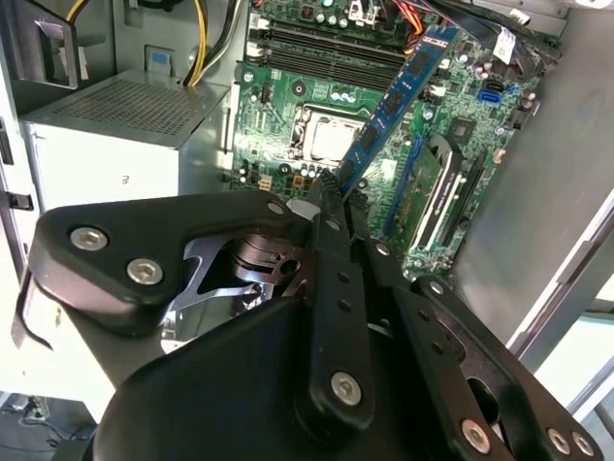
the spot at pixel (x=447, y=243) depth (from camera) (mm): 396
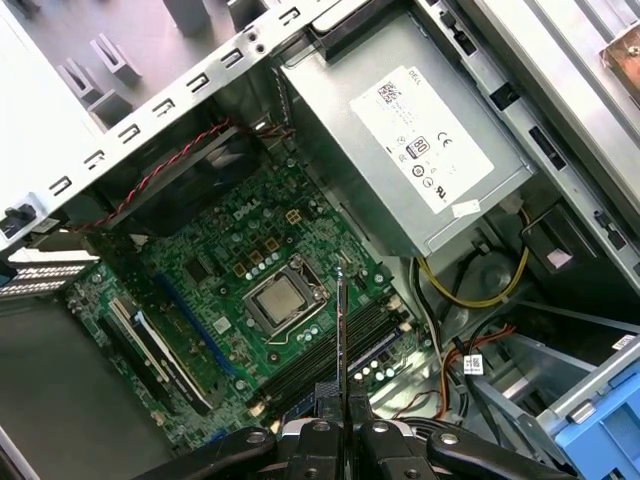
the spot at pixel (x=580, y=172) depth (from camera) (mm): 209
